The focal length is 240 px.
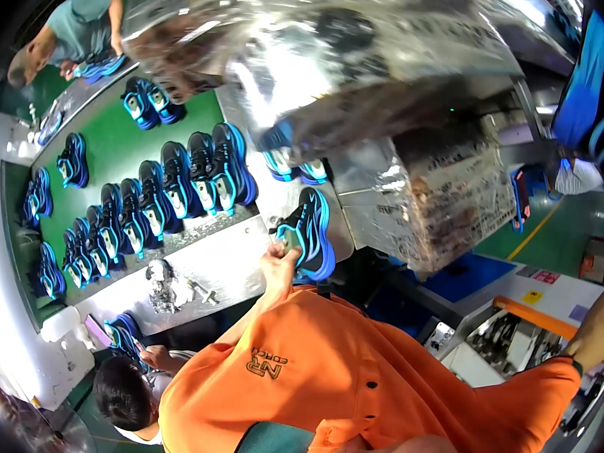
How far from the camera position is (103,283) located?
699 mm

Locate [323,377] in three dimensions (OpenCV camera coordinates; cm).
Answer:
(2.2, 16.1, 21.3)

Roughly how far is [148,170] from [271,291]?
23.02 inches

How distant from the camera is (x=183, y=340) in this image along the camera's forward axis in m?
0.837

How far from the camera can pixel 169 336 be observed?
81.5 centimetres

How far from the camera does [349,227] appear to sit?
767mm

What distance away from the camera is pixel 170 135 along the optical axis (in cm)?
70.6

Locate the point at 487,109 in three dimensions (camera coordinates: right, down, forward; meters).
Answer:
(0.402, -0.261, 0.346)

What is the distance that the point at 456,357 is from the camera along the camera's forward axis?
84.4 cm

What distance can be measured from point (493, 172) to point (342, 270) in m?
1.325

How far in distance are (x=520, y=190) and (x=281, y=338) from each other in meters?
1.881

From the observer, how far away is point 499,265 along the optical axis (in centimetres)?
105.5

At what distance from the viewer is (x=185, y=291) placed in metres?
0.701

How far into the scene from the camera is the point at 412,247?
0.393 metres

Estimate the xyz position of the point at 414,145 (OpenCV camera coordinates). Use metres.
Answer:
(0.178, -0.131, 0.329)
